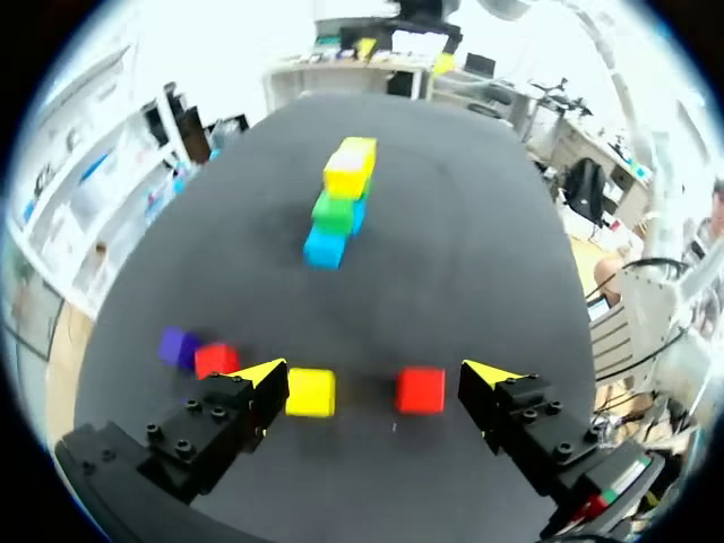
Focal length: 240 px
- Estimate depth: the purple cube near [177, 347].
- 14.7 cm
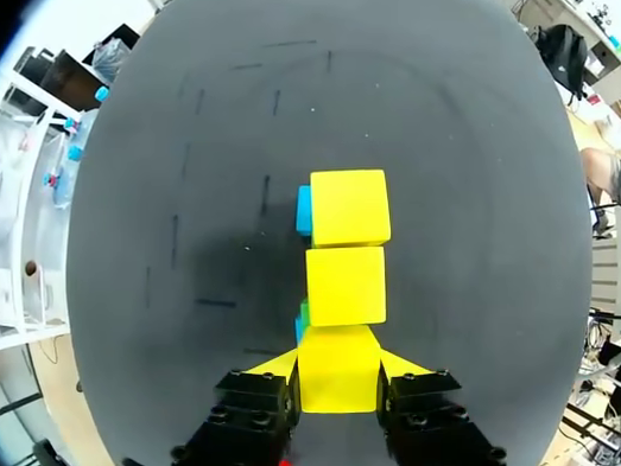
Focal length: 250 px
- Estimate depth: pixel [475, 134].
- 18.7 cm
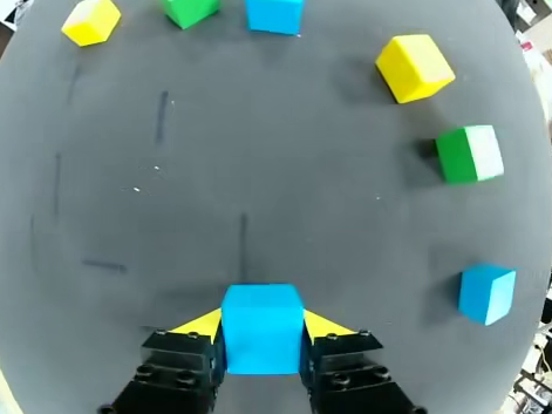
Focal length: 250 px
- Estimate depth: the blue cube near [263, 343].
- 8.4 cm
